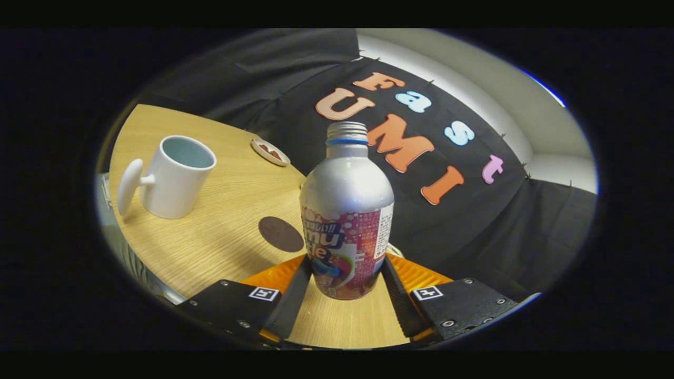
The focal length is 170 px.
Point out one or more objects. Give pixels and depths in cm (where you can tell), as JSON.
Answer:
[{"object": "flat brown coaster", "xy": [280, 234]}, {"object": "small dish", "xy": [270, 151]}, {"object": "white cup", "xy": [176, 176]}, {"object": "silver bottle", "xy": [347, 210], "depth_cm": 9.9}]

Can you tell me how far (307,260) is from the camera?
142 mm

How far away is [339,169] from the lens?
10.5 cm

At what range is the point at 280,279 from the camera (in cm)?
9.6

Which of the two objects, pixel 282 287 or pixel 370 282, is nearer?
pixel 282 287

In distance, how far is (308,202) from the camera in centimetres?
10.9

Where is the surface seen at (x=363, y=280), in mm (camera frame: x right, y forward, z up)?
(18, 120, -82)

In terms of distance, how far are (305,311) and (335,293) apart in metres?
0.102

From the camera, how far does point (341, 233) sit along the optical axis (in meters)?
0.104

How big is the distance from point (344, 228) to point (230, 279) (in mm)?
158

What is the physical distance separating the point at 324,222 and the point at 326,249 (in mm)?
24

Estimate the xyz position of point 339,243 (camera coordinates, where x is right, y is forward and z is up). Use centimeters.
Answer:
(-0.2, 10.6, -3.8)

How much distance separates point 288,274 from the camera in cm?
10.6

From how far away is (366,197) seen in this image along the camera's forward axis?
10.1cm

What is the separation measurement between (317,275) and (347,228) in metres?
0.066

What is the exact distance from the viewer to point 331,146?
0.365 feet
